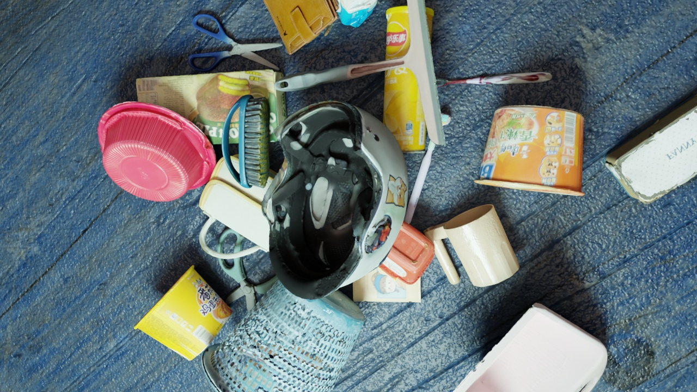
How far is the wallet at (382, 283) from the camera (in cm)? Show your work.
Opposite edges: (352, 285), (421, 286)
Actual size parallel to the image plane ≈ 11.6 cm
Size in the image = √((421 − 352)² + (286 − 285)²) = 69 px
Focal length ≈ 500 px
Distance from the camera = focal length × actual size ÷ size in the image = 500 × 11.6 ÷ 69 = 84.1 cm
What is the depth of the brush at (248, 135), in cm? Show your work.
Opposite edges: (245, 95), (245, 188)
Actual size parallel to the image plane ≈ 14.2 cm
Size in the image = 188 − 95 = 93 px
Distance from the camera = focal length × actual size ÷ size in the image = 500 × 14.2 ÷ 93 = 76.3 cm
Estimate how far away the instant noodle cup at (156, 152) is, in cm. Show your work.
Opposite edges: (101, 149), (214, 150)
Actual size parallel to the image plane ≈ 18.2 cm
Size in the image = √((214 − 101)² + (150 − 149)²) = 113 px
Distance from the camera = focal length × actual size ÷ size in the image = 500 × 18.2 ÷ 113 = 80.5 cm
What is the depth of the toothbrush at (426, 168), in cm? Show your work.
Opposite edges: (446, 114), (404, 221)
Actual size parallel to the image plane ≈ 18.6 cm
Size in the image = √((446 − 404)² + (221 − 114)²) = 115 px
Distance from the camera = focal length × actual size ÷ size in the image = 500 × 18.6 ÷ 115 = 80.9 cm
